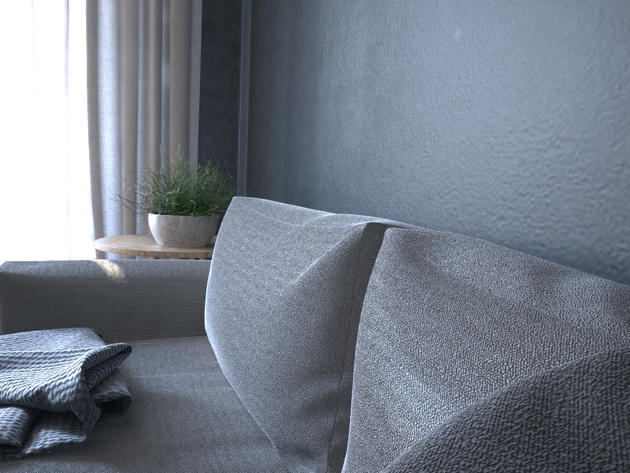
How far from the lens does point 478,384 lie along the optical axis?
0.37m

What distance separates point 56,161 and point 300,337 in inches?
81.8

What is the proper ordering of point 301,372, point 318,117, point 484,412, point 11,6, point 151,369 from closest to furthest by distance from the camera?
1. point 484,412
2. point 301,372
3. point 151,369
4. point 318,117
5. point 11,6

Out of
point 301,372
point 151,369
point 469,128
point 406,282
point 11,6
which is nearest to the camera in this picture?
point 406,282

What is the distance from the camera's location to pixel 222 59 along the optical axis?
9.14 feet

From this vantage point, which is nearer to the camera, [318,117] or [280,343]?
[280,343]

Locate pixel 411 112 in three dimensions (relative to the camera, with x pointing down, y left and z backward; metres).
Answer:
(-0.29, -0.21, -1.18)

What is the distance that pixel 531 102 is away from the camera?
2.74 ft

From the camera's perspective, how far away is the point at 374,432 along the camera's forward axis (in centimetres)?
43

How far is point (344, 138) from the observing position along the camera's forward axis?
1.53 m

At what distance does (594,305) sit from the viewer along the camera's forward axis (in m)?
0.41

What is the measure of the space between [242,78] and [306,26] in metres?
1.03

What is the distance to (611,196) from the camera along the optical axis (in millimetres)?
697

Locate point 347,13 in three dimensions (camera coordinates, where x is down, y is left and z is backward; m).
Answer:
(-0.64, -0.09, -1.51)

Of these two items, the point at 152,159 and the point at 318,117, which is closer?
the point at 318,117

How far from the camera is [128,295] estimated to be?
1446mm

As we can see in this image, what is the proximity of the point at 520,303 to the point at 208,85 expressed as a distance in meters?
2.59

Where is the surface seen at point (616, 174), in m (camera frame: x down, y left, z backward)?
(-0.09, -0.38, -0.69)

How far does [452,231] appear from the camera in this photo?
103 cm

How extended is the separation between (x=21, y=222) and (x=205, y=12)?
134 centimetres

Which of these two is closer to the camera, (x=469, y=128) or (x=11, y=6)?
(x=469, y=128)

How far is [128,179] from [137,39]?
2.05 ft

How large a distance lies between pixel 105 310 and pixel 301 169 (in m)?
0.81
